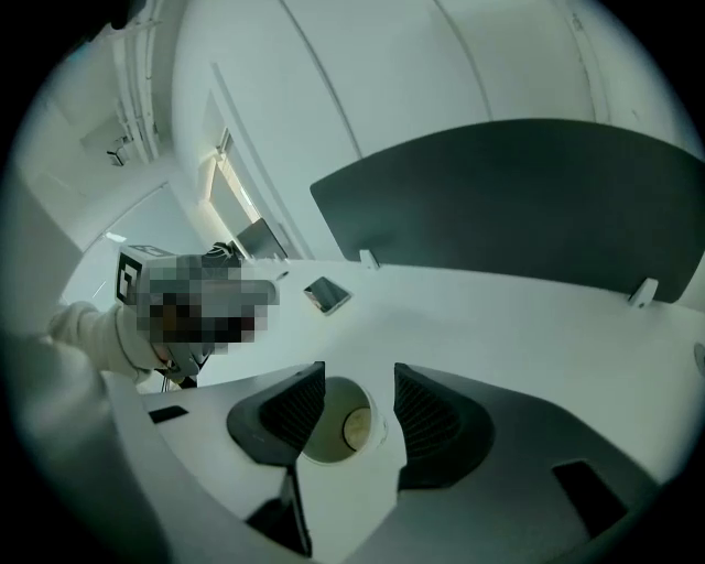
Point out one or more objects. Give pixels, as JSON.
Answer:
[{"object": "white counter", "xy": [528, 332]}, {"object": "paper cup", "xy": [329, 436]}]

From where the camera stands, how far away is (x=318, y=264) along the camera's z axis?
2.019ft

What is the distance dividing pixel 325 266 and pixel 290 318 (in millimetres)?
229

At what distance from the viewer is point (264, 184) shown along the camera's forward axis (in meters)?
0.64

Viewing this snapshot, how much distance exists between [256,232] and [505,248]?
41.83 inches

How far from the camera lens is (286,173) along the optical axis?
1.827ft

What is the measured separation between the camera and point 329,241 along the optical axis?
69.8 cm

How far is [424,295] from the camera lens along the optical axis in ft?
1.02

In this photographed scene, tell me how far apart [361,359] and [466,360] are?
0.16 metres

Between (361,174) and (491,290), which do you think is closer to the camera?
(491,290)

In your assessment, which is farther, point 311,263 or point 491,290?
point 311,263

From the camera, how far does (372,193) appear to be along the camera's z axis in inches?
12.06

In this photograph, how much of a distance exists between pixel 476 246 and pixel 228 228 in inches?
115.02

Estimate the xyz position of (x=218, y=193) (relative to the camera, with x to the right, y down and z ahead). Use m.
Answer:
(-1.584, -1.044, 1.439)

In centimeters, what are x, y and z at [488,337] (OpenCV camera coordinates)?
(19.1, 7.7, 20.2)

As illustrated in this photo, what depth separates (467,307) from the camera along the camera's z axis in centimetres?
25.2

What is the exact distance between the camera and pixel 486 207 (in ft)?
0.67

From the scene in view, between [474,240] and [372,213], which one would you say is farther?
[372,213]
